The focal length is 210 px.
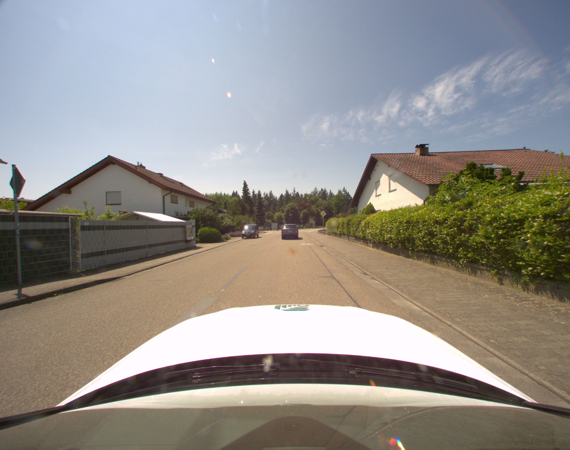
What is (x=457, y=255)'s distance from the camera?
5.78m

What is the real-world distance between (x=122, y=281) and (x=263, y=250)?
23.9ft

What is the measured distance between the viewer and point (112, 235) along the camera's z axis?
9023 millimetres

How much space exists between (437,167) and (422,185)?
2.73m

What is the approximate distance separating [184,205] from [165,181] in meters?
3.38

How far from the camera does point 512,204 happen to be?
4415 mm

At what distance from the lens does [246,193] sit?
51.1m

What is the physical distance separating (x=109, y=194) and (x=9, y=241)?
17930mm

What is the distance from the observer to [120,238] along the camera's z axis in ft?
30.9

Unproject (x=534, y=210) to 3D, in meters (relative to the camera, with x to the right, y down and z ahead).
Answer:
(4.36, -0.24, 3.79)

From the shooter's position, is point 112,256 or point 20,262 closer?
point 20,262

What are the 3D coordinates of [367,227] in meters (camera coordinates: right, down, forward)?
(4.50, 0.19, 12.30)

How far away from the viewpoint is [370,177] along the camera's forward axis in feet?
72.4

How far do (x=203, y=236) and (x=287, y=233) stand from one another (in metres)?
8.05

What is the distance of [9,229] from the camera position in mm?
5886

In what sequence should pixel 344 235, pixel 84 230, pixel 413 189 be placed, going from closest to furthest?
pixel 84 230 < pixel 413 189 < pixel 344 235

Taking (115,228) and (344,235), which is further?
(344,235)

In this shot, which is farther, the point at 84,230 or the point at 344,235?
the point at 344,235

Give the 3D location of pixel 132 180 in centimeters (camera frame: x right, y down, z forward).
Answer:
(-1507, -416, 2058)

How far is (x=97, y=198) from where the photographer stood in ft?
67.6

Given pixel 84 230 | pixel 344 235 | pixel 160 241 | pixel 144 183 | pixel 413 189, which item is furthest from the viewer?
pixel 144 183

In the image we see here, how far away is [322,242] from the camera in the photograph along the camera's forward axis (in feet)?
55.6

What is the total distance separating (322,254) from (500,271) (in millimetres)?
6531
